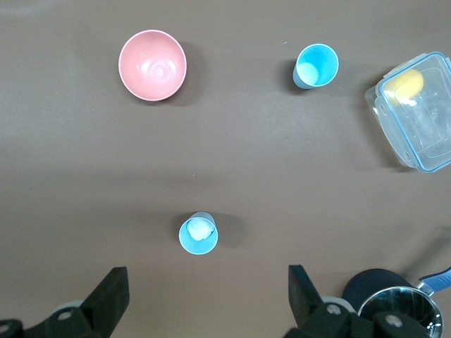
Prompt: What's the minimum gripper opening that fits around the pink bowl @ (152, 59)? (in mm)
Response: 133 mm.

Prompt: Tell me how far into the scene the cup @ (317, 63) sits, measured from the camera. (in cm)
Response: 55.2 cm.

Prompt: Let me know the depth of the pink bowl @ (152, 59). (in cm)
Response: 56.2 cm.

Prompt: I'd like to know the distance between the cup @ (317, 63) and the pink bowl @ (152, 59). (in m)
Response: 0.339 m.

